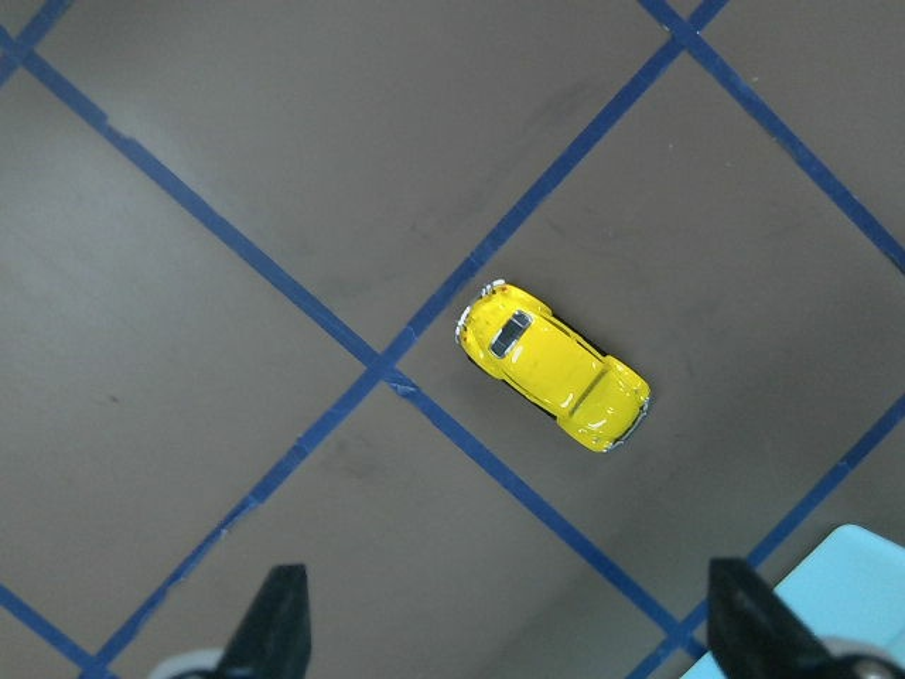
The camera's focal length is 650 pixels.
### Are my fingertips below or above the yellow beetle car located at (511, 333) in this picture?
The fingertips appear below the yellow beetle car located at (511, 333) in the picture.

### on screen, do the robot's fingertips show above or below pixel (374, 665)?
The robot's fingertips appear above pixel (374, 665) in the 2D image.

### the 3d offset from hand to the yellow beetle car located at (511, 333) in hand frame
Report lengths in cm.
Move the gripper 1.6 centimetres right, 4.6 centimetres up and 17.7 centimetres forward.

